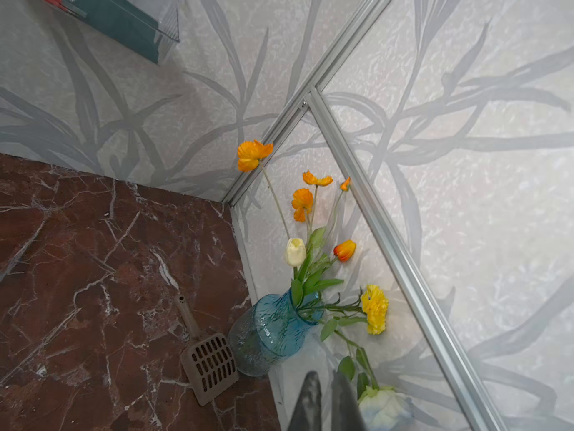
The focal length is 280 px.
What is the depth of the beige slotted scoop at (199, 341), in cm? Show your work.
Actual size ≈ 19.2 cm
Opposite edges: (179, 295), (221, 392)
Apparent size = √((221 − 179)² + (392 − 295)²) = 106 px
Depth = focal length × actual size / apparent size = 280 × 19.2 / 106 = 50.7 cm
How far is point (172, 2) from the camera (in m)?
0.468
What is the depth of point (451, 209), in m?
0.442
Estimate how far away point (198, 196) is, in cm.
82.0
